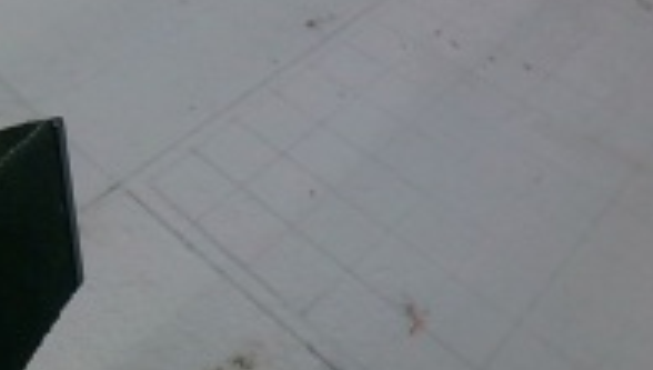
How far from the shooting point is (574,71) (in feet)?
0.928

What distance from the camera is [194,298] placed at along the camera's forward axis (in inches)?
8.41

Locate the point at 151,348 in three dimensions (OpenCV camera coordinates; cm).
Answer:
(-4.7, 4.4, 20.4)

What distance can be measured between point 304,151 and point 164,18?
3.81 inches

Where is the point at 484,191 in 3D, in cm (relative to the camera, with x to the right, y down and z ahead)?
(5.3, 0.2, 24.2)

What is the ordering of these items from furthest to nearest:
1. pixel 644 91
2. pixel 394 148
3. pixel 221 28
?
1. pixel 221 28
2. pixel 644 91
3. pixel 394 148

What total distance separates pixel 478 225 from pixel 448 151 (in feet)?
0.107

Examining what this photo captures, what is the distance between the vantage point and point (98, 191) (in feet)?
0.785

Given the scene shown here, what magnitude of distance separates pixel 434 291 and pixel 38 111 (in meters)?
0.155

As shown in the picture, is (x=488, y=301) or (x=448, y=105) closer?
(x=488, y=301)

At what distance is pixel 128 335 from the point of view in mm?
206

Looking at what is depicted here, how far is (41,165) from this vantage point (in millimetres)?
90

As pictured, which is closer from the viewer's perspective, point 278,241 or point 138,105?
point 278,241

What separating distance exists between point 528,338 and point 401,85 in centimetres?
11.1

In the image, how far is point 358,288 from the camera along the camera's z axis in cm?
21.6

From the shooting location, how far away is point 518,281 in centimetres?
21.9

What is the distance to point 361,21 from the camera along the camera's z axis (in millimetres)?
302

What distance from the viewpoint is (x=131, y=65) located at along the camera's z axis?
28.1 centimetres

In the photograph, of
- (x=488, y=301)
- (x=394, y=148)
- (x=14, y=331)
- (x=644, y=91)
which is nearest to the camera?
(x=14, y=331)

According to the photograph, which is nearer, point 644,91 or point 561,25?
point 644,91

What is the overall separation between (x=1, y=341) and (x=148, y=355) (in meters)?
0.125

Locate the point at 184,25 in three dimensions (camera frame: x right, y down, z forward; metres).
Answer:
(-0.059, -0.067, 0.297)
